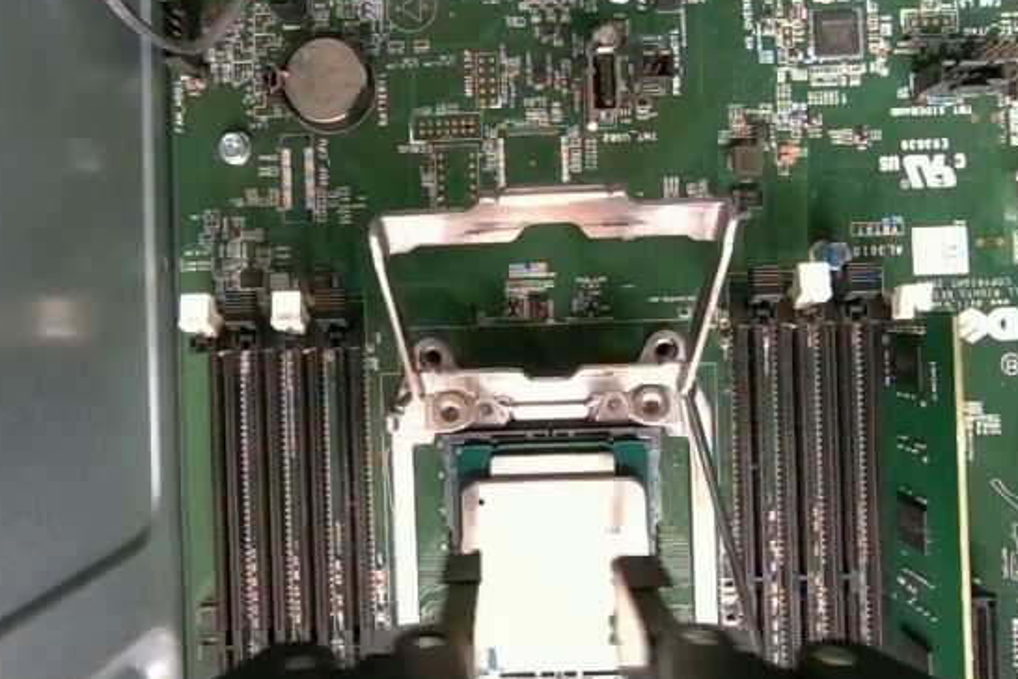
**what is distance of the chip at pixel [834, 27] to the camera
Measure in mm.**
Around 175mm.

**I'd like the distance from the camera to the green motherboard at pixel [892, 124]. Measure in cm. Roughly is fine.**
Close to 18cm.

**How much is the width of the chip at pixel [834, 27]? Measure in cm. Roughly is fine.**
Close to 1cm.

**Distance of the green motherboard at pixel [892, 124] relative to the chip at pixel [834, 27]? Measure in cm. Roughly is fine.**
Estimated: 3cm.

